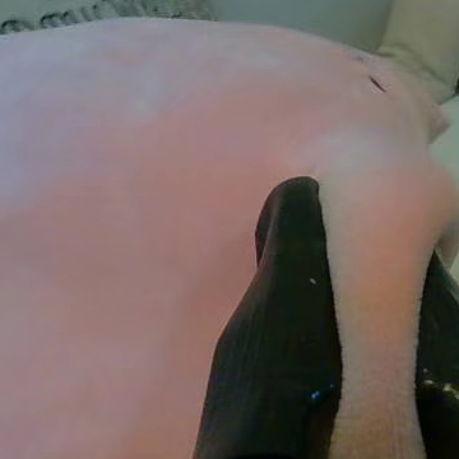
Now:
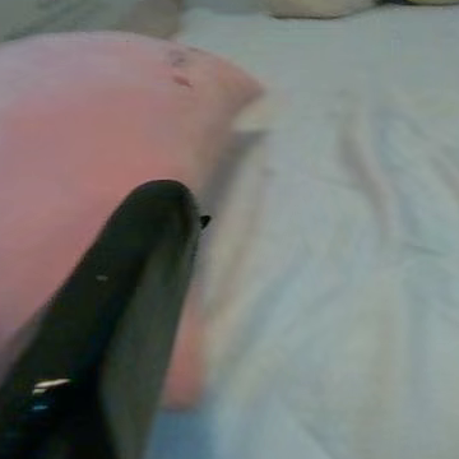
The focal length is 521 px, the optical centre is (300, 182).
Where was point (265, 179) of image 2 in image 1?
hidden
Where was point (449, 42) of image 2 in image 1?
out of view
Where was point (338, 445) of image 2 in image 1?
out of view
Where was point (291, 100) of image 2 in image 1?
hidden
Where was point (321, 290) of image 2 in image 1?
out of view
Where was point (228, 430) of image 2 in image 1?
out of view
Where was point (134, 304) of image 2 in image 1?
on the gripper
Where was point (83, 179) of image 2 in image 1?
out of view
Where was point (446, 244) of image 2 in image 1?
out of view
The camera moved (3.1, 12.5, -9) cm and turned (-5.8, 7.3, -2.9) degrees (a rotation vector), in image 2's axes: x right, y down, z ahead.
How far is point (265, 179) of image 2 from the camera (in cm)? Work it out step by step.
In image 1: hidden, so can't triangulate
Depth by eye: about 49.7 cm
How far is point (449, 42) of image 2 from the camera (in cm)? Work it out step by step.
In image 1: out of view, so can't triangulate
Depth by eye: about 87.8 cm
